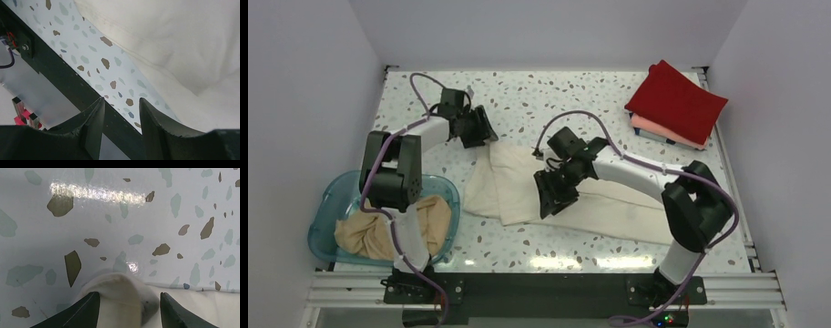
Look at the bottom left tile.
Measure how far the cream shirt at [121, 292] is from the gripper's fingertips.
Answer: 0.006 meters
